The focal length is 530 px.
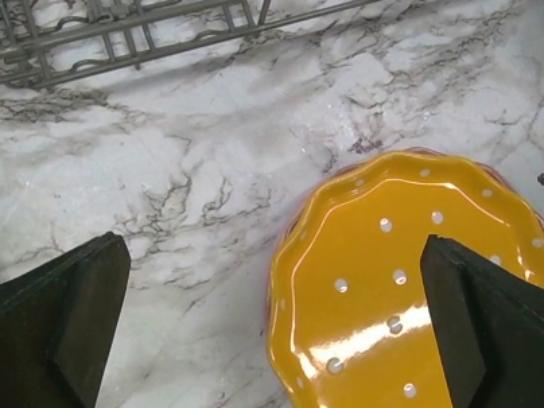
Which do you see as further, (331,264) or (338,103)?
(338,103)

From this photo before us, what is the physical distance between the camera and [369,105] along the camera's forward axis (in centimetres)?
38.6

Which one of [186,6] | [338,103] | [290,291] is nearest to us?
[290,291]

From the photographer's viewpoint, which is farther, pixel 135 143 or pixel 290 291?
pixel 135 143

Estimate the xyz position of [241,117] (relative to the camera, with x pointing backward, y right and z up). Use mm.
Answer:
(-372, -21, 61)

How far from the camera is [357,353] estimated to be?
0.318m

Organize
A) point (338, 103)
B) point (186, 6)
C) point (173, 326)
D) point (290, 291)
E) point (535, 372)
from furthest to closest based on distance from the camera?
point (338, 103) → point (173, 326) → point (186, 6) → point (290, 291) → point (535, 372)

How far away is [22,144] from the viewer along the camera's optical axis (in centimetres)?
35.0

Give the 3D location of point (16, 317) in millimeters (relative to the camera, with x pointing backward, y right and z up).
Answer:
(-94, -44, -20)

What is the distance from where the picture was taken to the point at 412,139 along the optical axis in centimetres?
38.9

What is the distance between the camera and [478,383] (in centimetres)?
10.6

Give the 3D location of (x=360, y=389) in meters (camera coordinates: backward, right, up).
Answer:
(-0.316, 0.053, -0.111)

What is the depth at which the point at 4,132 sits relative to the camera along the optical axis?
0.349 m

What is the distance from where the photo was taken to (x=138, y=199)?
358mm

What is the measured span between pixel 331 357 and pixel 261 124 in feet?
0.538

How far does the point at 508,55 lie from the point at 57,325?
1.320ft

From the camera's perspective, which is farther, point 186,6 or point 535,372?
point 186,6

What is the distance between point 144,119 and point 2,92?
0.305ft

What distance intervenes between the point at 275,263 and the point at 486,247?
0.144 metres

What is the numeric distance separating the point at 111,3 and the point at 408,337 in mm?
297

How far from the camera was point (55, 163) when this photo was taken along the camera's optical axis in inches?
13.88

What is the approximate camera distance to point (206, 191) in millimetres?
365

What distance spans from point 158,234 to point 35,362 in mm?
259
